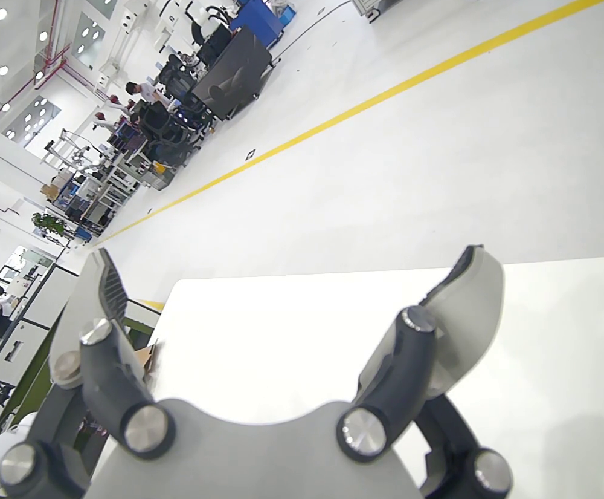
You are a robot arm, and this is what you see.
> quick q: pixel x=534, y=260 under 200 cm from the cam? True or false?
true
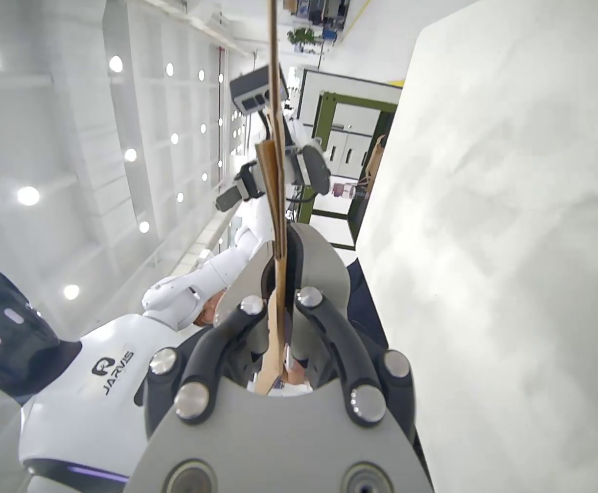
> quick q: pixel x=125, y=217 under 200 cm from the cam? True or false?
false
